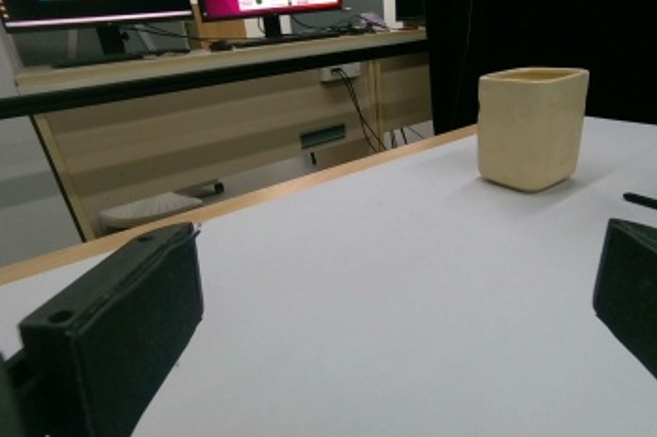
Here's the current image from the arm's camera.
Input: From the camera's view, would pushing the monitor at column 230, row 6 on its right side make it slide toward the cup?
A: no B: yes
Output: A
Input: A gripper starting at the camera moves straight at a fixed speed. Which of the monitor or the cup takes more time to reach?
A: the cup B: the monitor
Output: B
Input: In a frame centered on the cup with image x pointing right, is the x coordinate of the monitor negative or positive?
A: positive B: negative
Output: B
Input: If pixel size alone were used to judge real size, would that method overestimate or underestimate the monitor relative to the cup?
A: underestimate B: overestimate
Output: A
